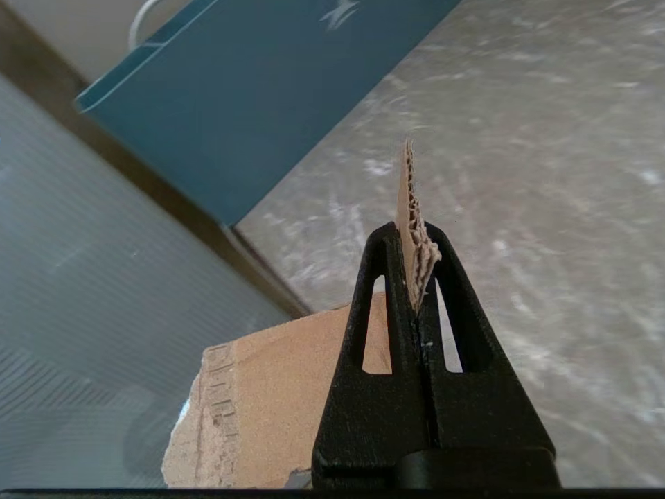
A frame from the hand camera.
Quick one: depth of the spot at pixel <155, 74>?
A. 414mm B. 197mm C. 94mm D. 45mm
A. 414mm
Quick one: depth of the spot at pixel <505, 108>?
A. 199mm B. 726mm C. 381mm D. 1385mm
C. 381mm
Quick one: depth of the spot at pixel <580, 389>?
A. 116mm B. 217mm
B. 217mm
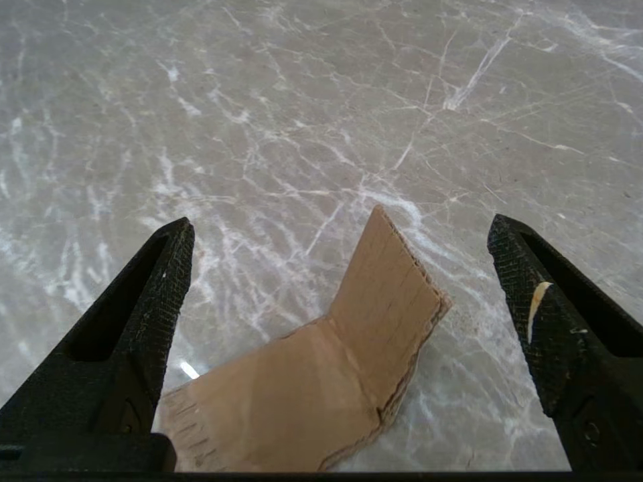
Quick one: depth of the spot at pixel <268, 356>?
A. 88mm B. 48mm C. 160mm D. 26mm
C. 160mm
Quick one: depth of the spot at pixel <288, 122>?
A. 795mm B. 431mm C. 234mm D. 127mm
C. 234mm
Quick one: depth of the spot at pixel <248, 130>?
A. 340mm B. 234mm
B. 234mm
